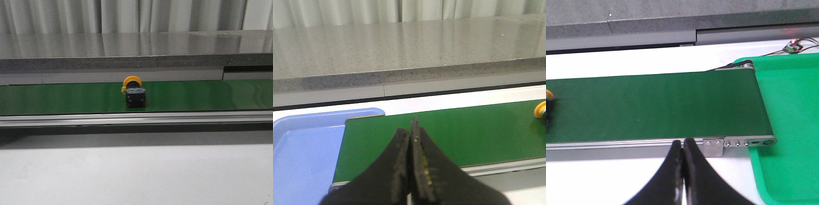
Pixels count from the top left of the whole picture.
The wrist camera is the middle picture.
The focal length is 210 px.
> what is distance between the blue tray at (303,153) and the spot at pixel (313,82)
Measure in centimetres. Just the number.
19.5
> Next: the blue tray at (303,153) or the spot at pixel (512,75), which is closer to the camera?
blue tray at (303,153)
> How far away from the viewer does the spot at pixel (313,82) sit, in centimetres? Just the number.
55.0
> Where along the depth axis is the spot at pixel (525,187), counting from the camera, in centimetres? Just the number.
34.8
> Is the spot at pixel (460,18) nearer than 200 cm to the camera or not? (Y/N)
Y
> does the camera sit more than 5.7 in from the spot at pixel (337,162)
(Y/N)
Y
